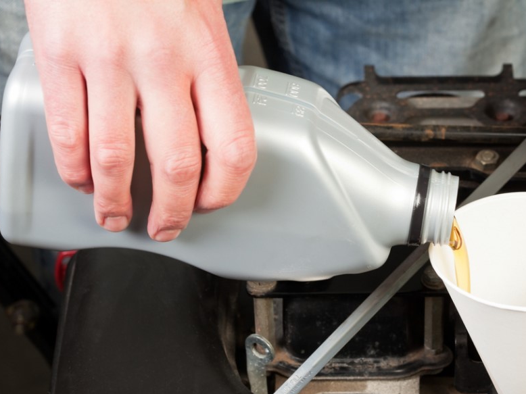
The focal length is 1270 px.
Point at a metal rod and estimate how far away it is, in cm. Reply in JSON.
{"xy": [379, 299], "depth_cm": 68.2}
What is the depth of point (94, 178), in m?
0.603
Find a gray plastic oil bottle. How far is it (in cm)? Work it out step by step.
Location: (278, 207)
Opposite edges: (2, 175), (453, 204)
Apparent size = sqrt((453 - 2)^2 + (204 - 175)^2) = 452 px
Actual size ≈ 22.6 cm
Distance from the camera = focal length * actual size / apparent size = 1270 * 22.6 / 452 = 63.5 cm
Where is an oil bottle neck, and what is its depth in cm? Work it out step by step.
Location: (433, 207)
Opposite edges: (427, 242), (439, 171)
Apparent size = sqrt((439 - 427)^2 + (242 - 171)^2) = 72 px
Actual size ≈ 3.6 cm
Distance from the camera = focal length * actual size / apparent size = 1270 * 3.6 / 72 = 63.5 cm
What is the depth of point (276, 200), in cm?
62.9
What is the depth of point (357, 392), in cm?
74.7
